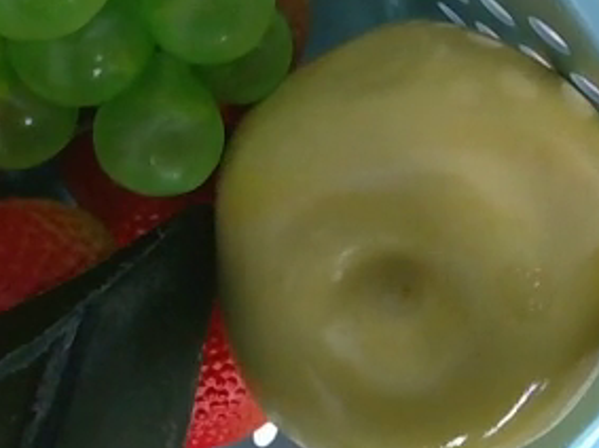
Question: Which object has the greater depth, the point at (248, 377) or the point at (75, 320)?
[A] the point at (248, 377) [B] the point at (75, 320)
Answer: A

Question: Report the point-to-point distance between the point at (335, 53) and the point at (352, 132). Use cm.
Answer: 1.7 cm

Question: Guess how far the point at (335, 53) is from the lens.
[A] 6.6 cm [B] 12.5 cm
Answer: B

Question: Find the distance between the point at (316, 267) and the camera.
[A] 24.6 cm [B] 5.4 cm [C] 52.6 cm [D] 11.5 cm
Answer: D

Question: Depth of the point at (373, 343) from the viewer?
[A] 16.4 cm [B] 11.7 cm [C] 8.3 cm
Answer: B

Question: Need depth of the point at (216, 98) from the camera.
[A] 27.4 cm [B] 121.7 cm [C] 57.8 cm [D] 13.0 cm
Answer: D

